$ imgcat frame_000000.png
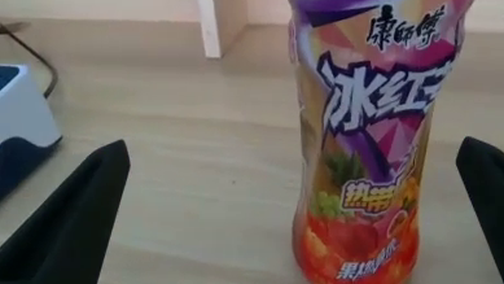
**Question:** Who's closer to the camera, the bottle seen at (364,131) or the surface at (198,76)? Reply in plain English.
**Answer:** The bottle seen at (364,131) sits closer.

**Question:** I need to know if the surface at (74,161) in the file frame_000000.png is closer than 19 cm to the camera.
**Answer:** nope

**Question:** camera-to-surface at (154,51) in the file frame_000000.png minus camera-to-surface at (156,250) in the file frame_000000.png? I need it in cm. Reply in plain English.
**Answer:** 24.4 cm behind.

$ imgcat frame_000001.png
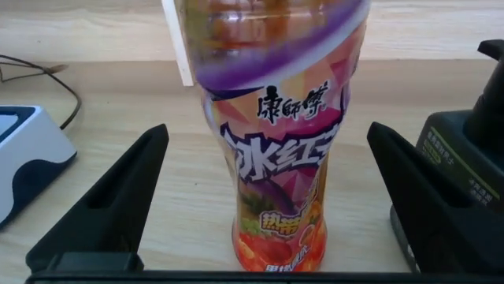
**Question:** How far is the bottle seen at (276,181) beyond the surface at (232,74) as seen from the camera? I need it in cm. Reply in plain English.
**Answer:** Roughly 3.1 cm.

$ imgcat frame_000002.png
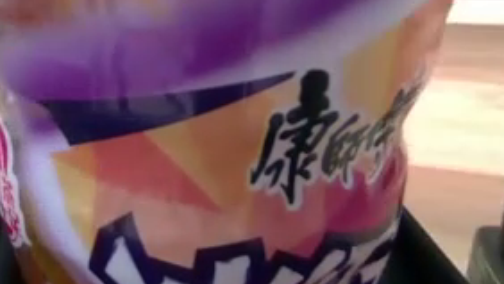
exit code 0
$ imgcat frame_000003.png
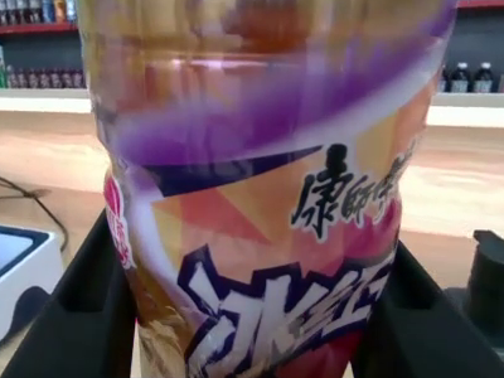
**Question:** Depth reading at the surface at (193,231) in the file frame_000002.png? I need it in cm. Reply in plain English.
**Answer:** Its depth is about 6.8 cm.

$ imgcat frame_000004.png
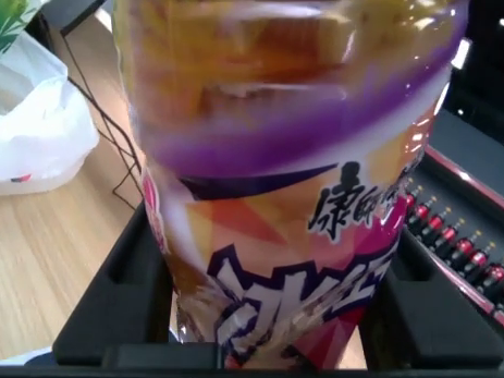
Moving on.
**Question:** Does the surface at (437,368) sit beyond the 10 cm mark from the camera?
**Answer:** nope

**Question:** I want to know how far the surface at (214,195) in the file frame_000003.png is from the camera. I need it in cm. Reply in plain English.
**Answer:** It's roughly 6.3 cm from the lens.

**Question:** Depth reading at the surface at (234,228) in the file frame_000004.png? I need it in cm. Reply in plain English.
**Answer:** The depth is 6.7 cm.

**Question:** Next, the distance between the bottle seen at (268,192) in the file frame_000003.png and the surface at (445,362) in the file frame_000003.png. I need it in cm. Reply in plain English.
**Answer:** That's roughly 4.2 cm.

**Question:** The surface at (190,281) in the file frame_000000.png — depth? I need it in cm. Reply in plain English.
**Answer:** Its depth is about 23.1 cm.

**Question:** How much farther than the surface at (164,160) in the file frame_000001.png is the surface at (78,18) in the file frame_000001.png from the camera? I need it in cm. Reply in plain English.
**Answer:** 20.8 cm.

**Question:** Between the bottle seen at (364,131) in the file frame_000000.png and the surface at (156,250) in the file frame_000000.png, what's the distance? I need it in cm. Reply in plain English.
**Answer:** 15.9 cm or so.

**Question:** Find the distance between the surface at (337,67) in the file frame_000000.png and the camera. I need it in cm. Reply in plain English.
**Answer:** The depth is 13.3 cm.

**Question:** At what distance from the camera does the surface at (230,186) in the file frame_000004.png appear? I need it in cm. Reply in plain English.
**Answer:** Approximately 6.2 cm.

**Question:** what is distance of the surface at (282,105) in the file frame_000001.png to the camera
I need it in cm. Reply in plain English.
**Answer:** The camera is 7.9 cm from the surface at (282,105) in the file frame_000001.png.

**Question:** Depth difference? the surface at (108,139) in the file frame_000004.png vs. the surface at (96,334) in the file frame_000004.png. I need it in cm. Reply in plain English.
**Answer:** Depth difference is 50.9 cm.

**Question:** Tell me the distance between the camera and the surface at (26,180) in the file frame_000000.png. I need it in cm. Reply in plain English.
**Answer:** That's 31.8 cm.

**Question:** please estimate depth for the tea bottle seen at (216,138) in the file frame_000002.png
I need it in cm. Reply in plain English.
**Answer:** The tea bottle seen at (216,138) in the file frame_000002.png sits about 6.4 cm away.

